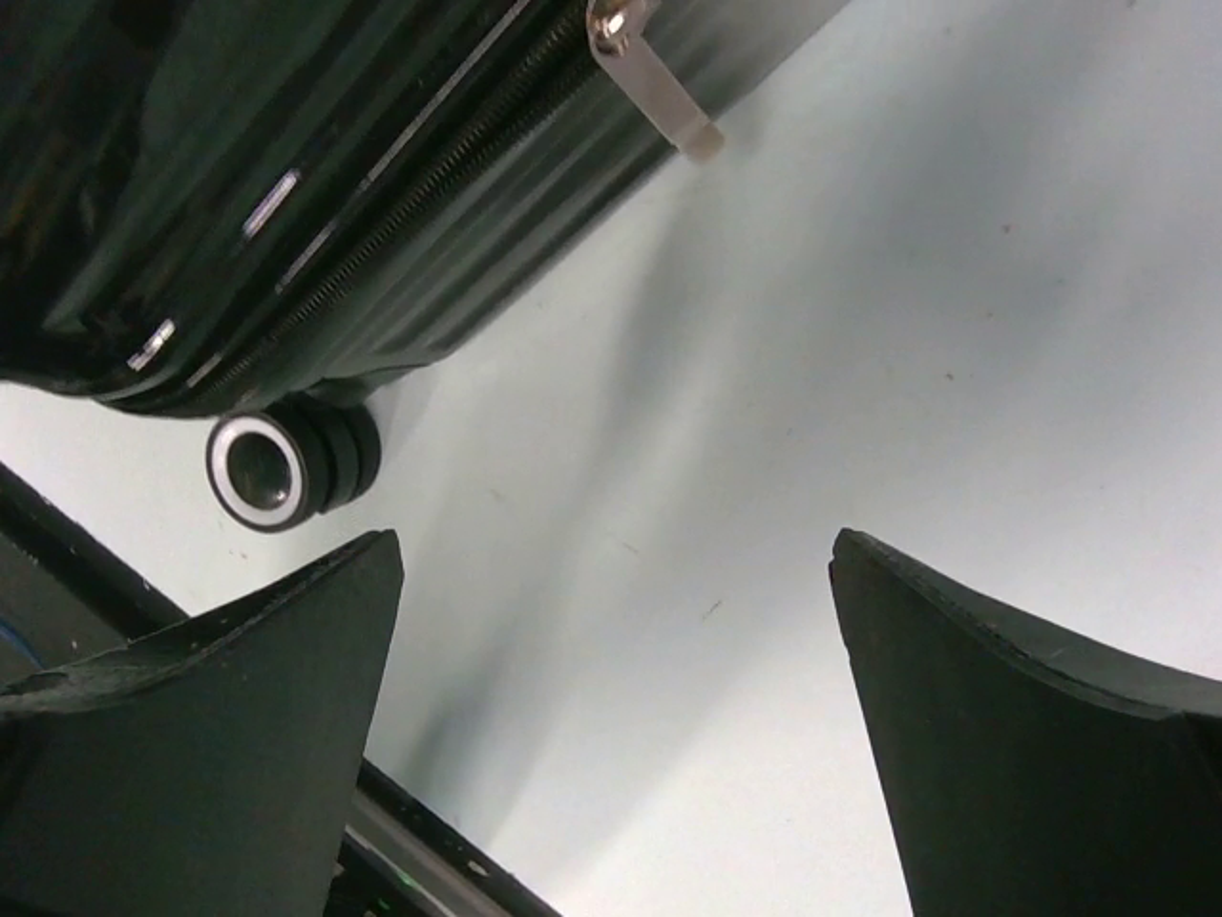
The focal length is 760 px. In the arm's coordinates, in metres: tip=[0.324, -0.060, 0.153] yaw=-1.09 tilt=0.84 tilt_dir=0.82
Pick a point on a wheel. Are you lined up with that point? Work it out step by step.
Wheel: pixel (291, 463)
Where the gripper would land if it went straight down: (754, 456)
Offset right in the picture ≈ -0.178 m
Offset up in the picture ≈ -0.004 m
Picture right, in the arm's axes = (cos(yaw), sin(yaw)) = (cos(-1.09), sin(-1.09)) = (0.462, -0.887)
Picture up, in the arm's axes = (-sin(yaw), cos(yaw)) = (0.887, 0.462)
Move = offset right × picture right + offset up × picture up = -0.178 × (0.462, -0.887) + (-0.004) × (0.887, 0.462) = (-0.086, 0.156) m
Goal = tip + move = (0.324, -0.060) + (-0.086, 0.156) = (0.238, 0.096) m
Distance to move = √((-0.086)² + 0.156²) = 0.178 m
Lined up (within 0.02 m)? 0.178 ≥ 0.02, so no
